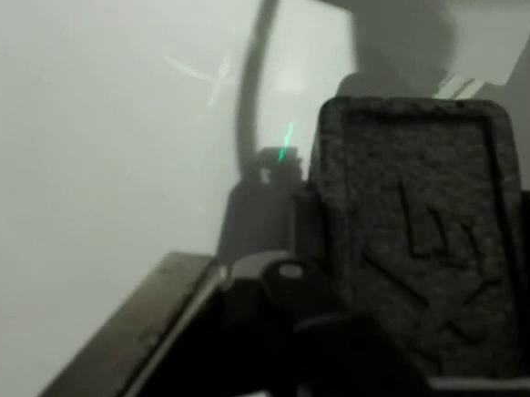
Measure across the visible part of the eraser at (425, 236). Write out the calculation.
True span ~ 4.3 cm
Endpoints: (326, 238), (520, 236)
Span in pixels = sqrt((520 - 326)**2 + (238 - 236)**2) = 194 px
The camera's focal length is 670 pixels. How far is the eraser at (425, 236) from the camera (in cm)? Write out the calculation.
Depth = focal length * true span / span in pixels = 670 * 4.3 / 194 = 14.9 cm
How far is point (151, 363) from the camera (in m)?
0.10
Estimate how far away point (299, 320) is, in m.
0.10
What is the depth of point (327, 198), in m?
0.15
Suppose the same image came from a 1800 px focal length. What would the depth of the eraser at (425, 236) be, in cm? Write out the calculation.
Depth = focal length * true span / span in pixels = 1800 * 4.3 / 194 = 39.9 cm
